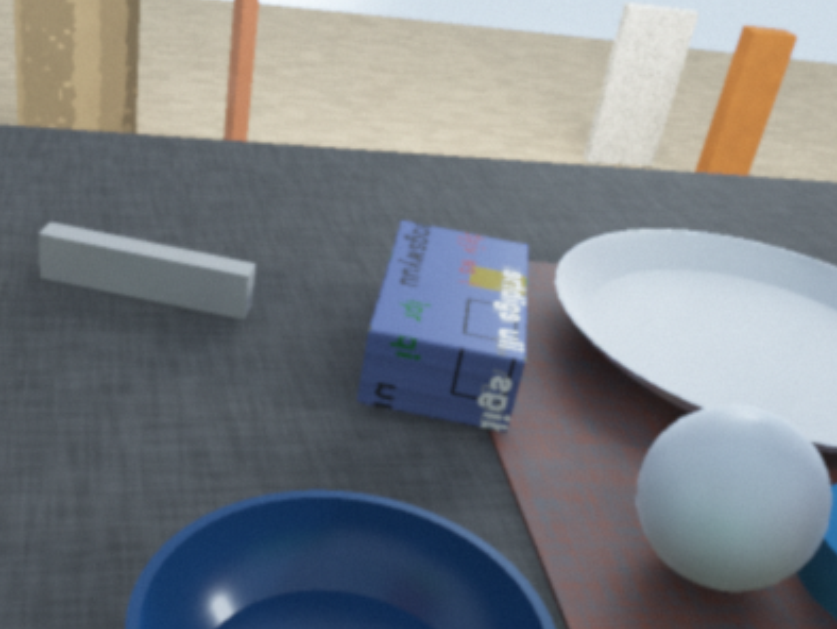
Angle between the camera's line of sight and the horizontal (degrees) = 27
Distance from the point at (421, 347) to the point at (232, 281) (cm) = 9.5
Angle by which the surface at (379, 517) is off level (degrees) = 80
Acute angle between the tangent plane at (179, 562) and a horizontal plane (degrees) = 77
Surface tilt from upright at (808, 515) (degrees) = 26
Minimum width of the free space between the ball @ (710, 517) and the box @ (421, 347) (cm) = 5.7
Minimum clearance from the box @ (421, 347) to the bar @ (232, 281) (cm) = 5.4
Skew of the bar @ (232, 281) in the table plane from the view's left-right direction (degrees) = 6
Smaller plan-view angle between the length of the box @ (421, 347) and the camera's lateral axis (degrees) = 84
